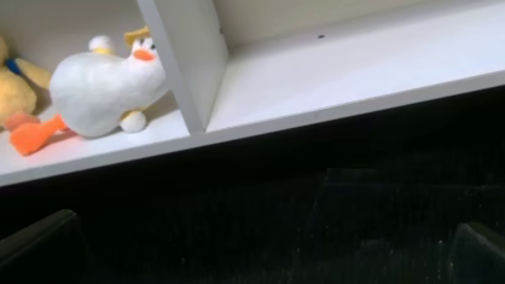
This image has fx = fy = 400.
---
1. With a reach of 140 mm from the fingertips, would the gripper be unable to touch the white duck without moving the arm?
yes
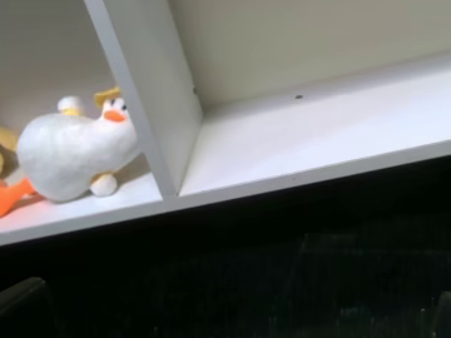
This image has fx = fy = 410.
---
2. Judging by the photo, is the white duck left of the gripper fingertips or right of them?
left
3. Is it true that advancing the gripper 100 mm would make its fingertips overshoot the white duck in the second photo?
no
